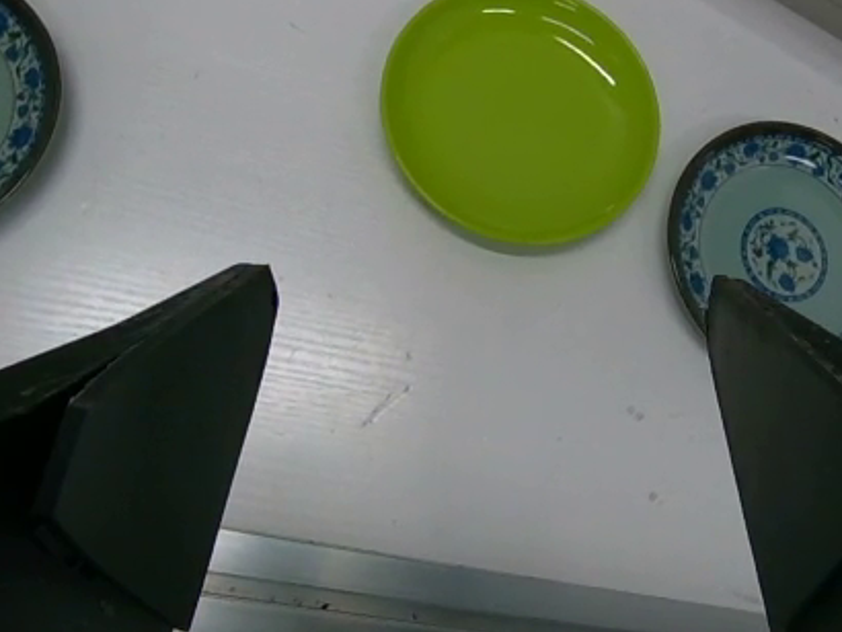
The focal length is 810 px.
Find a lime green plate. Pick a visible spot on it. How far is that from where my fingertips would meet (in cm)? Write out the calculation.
Where the fingertips would meet: at (484, 290), depth ≈ 14.9 cm
Lime green plate: at (520, 105), depth ≈ 43.7 cm
Ahead = object depth - fingertip depth = 43.7 - 14.9 = 28.8 cm
Right of the fingertips ≈ 0.8 cm
Down from the fingertips ≈ -6.8 cm
Total distance = √(ahead² + right² + down²) = √(28.8² + 0.8² + (-6.8)²) = 29.6 cm
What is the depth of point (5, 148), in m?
0.366
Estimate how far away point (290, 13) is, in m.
0.426
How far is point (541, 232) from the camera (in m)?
0.415
